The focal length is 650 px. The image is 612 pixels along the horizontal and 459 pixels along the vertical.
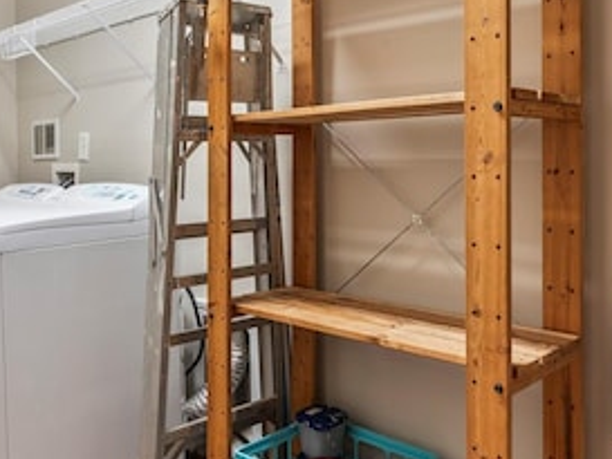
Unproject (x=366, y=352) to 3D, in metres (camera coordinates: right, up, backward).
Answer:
(0.17, -0.34, -1.91)

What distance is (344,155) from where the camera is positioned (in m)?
1.89

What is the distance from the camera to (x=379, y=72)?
1785mm

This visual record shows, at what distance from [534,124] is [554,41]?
20 cm

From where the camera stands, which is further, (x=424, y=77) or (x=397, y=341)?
(x=424, y=77)

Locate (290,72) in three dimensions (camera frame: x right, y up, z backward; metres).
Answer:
(-0.05, 0.49, -1.98)

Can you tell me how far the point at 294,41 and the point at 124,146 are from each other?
1.08 meters

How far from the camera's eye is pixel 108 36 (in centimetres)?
274

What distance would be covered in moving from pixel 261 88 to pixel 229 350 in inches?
29.9

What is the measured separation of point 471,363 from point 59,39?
8.35ft

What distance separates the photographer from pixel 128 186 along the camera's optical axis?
2.33 metres

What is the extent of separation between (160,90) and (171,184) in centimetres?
27

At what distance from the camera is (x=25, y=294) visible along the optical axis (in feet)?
6.00

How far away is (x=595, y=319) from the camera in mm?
1468

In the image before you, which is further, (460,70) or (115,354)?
(115,354)

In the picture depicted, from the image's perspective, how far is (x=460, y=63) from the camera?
161 centimetres

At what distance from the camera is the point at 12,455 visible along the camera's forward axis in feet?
6.08

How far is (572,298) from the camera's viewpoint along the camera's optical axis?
145 centimetres

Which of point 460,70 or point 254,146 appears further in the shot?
point 254,146

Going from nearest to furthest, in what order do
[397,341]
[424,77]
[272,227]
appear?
[397,341] → [424,77] → [272,227]

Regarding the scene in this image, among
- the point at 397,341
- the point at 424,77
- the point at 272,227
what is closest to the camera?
the point at 397,341

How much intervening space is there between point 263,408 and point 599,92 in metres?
1.28

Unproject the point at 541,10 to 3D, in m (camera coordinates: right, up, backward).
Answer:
(0.53, 0.50, -1.44)
